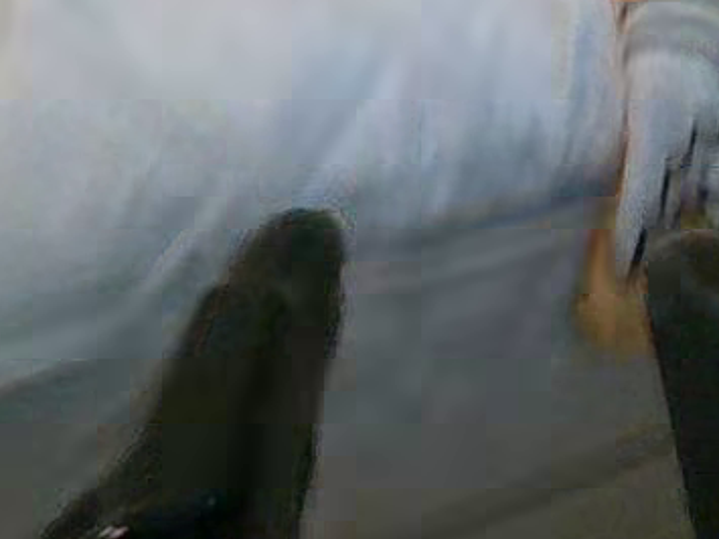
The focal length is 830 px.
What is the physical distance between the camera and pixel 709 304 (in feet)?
0.263

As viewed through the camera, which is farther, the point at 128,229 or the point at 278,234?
the point at 128,229

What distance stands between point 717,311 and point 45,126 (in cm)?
30.4

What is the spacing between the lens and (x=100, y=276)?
331 mm

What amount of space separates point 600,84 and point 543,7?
0.059 m

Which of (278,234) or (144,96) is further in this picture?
(144,96)

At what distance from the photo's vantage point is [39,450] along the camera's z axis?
360mm

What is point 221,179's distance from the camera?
13.54 inches

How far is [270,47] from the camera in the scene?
374 mm

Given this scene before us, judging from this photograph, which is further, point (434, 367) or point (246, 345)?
point (434, 367)

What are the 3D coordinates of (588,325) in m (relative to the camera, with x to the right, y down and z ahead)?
(0.120, 0.029, 0.426)

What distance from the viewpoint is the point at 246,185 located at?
34.7cm

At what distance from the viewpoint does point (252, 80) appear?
1.186 feet

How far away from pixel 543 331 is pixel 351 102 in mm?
175

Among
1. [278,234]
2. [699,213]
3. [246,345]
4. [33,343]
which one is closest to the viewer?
[246,345]

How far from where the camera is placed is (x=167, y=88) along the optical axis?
0.351 m

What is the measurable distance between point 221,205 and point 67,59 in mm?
91

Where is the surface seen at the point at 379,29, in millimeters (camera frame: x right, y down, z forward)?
(10, -117, 394)

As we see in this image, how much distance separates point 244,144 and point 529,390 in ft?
0.773

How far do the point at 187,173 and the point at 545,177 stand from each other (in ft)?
0.564

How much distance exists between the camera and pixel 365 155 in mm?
366

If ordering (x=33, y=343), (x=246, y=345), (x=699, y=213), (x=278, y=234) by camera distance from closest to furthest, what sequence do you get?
(x=246, y=345)
(x=278, y=234)
(x=33, y=343)
(x=699, y=213)

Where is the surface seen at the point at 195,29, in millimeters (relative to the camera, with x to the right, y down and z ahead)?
(-75, -110, 374)
